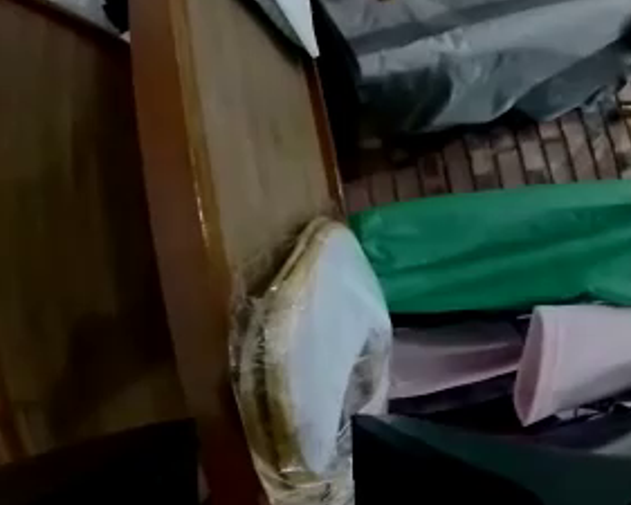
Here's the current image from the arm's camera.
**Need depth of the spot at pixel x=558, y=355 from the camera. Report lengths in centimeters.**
27.2

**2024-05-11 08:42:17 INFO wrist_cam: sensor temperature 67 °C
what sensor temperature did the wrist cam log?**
the wrist cam logged a sensor temperature of 67 °C.

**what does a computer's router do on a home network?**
it passes data between the devices at home and the internet.

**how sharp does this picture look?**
soft and a bit blurry

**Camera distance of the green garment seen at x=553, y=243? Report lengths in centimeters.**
32.3

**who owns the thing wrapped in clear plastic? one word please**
unknown

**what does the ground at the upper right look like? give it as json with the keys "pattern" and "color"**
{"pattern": "brick-like", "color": "brownish"}

